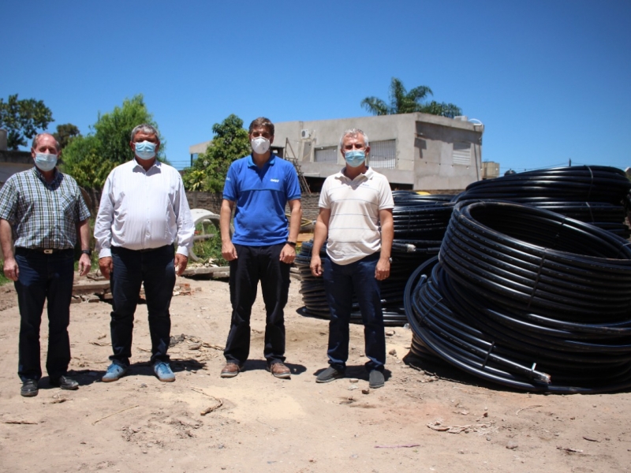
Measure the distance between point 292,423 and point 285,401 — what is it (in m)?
0.43

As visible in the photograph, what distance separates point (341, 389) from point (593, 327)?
6.16 feet

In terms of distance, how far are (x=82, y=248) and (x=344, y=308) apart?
81.7 inches

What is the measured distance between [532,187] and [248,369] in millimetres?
3243

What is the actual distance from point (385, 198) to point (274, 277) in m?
1.07

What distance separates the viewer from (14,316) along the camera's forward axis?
694cm

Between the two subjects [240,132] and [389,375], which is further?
[240,132]

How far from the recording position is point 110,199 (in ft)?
14.3

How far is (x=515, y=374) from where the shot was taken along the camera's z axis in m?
4.33

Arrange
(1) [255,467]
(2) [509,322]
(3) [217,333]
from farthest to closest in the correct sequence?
(3) [217,333] → (2) [509,322] → (1) [255,467]

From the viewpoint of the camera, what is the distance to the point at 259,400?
13.2 ft

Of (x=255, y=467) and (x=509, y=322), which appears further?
(x=509, y=322)

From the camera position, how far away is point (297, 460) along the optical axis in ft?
9.92

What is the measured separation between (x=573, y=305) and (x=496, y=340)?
23.7 inches

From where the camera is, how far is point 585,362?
4.27m

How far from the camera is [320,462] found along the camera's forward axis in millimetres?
3001

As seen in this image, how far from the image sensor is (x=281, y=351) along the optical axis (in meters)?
4.76

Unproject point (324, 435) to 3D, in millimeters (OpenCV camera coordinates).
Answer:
(53, 1171, 3396)

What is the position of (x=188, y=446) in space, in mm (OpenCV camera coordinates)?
(-699, 1160, 3178)

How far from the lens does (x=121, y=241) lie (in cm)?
429

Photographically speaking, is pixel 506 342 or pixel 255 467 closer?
pixel 255 467

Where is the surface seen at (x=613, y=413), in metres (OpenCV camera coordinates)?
(1.97, 1.17, 3.85)

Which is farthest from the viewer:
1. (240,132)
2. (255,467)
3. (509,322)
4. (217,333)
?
(240,132)
